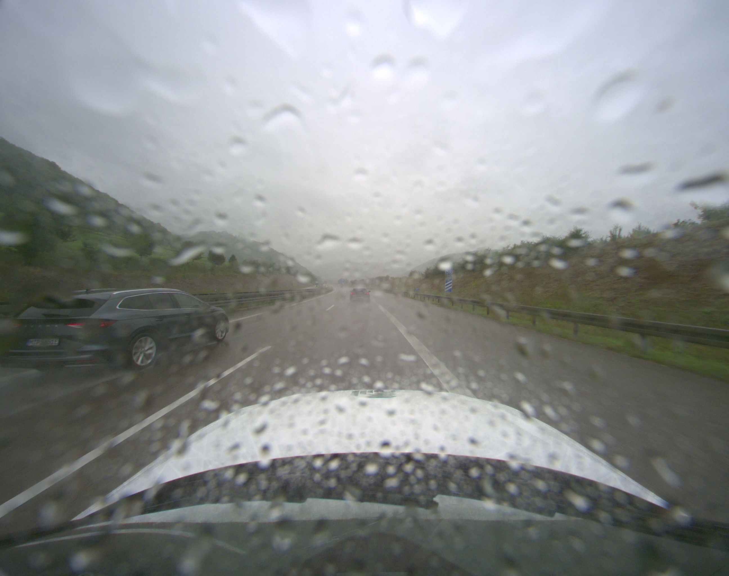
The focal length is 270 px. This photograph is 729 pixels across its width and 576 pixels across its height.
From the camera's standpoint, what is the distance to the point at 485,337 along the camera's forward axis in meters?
22.6

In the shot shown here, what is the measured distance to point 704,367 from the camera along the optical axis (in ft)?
15.7

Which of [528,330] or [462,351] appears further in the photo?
[462,351]

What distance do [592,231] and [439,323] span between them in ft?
43.9

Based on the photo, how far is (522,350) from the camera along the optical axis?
20.7 ft

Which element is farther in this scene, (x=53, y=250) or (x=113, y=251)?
(x=113, y=251)

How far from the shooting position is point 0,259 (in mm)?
28942

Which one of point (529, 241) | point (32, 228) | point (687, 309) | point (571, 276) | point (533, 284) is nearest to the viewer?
point (687, 309)

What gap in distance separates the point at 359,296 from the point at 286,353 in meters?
17.0

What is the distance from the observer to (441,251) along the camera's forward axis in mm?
25055

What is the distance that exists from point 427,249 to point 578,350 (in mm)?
19683

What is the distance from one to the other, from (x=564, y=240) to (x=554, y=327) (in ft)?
48.0

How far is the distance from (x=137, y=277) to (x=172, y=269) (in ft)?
43.7

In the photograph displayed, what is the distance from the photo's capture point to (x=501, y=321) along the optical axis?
11.5 metres

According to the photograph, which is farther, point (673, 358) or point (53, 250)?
point (53, 250)

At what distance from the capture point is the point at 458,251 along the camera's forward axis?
24670mm

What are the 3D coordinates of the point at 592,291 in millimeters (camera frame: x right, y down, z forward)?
(11003, 243, 13487)

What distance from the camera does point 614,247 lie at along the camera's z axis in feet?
57.2

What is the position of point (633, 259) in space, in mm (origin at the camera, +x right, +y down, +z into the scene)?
(13924, -1414, 14376)

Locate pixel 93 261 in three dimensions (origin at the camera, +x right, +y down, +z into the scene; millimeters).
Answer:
(-37413, -3288, 36912)

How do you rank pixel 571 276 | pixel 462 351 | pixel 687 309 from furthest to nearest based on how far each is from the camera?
pixel 462 351 → pixel 571 276 → pixel 687 309

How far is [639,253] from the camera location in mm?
14437

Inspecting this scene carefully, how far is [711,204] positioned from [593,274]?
34.9ft
